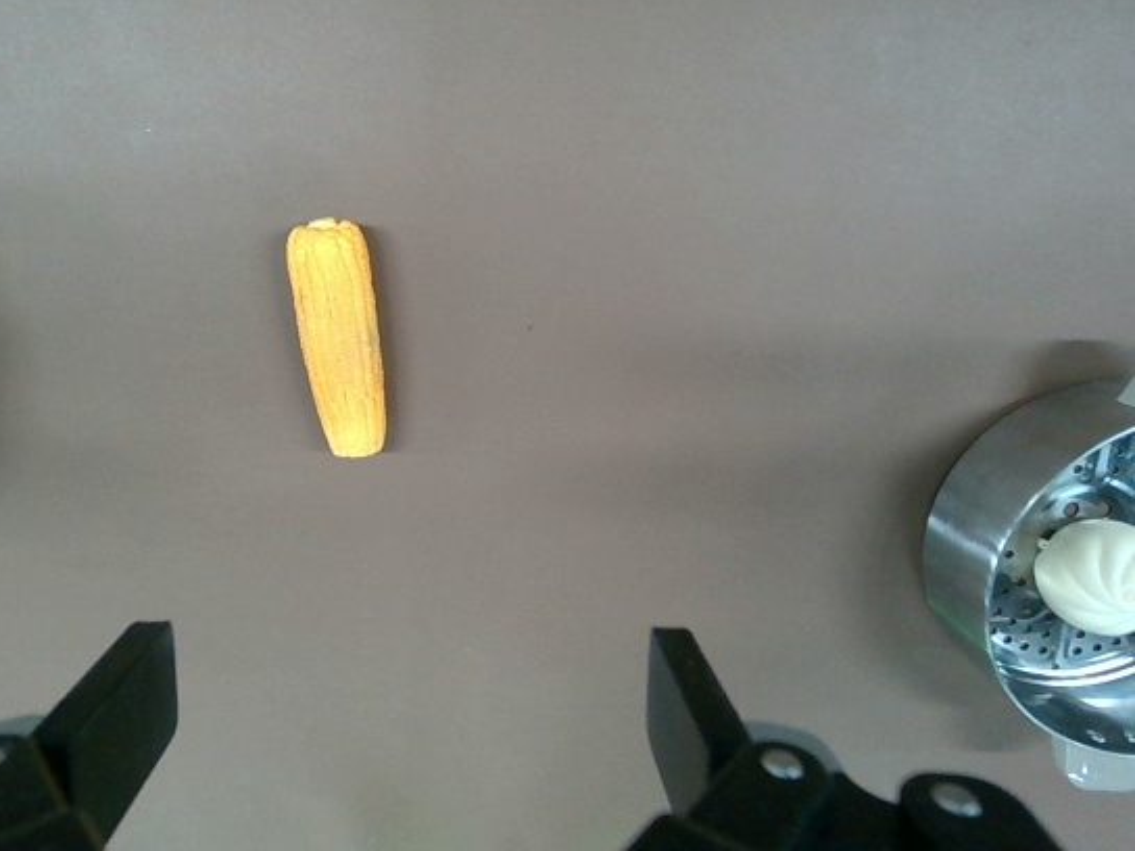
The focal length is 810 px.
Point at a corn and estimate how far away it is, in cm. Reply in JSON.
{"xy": [339, 336], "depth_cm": 49.8}
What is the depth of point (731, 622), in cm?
59.0
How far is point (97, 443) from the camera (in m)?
0.562
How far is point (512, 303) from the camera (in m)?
0.537
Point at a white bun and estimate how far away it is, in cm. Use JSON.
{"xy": [1094, 574], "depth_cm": 53.8}
